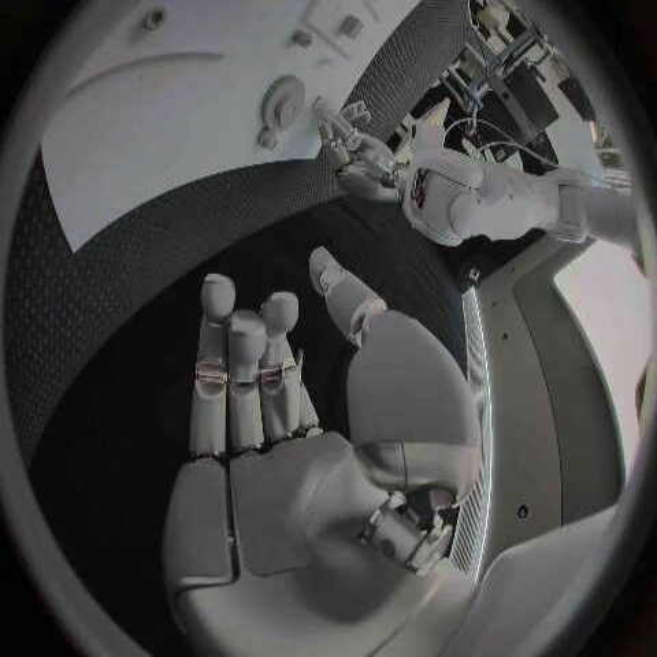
Prompt: I want to know how far pixel x=162, y=281 is from the camera. In meters, please. Return JSON.
Response: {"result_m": 0.20}

Prompt: I want to know how far pixel x=457, y=268 is from the camera. In meters, please. Return JSON.
Response: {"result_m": 2.17}

Prompt: I want to know how far pixel x=356, y=207 is from the camera. In meters, please. Return JSON.
Response: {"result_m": 1.24}

Prompt: I want to know how far pixel x=322, y=393 is from the camera. In meters, please. Return JSON.
Response: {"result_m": 0.67}

Prompt: I want to know how far pixel x=255, y=177 is from the camera. In meters, please. Return JSON.
Response: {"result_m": 0.23}

